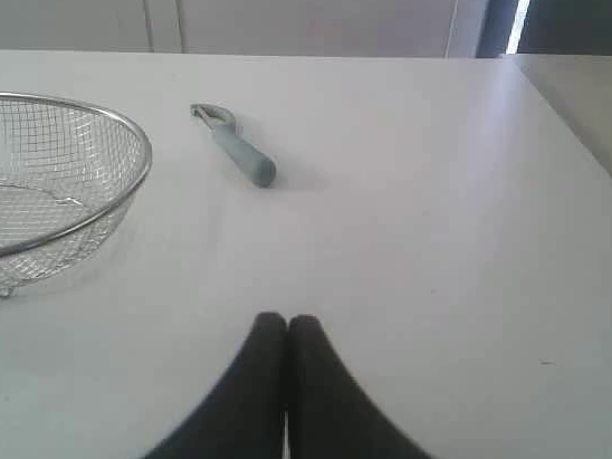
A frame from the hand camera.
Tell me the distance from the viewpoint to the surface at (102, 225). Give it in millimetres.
320 millimetres
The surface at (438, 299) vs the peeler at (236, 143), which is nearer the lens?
The surface at (438, 299)
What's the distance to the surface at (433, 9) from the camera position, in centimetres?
88.5 centimetres
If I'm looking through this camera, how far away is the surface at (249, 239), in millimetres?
393 millimetres
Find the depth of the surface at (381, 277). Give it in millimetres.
364 millimetres
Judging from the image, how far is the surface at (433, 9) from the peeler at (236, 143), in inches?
21.9 inches
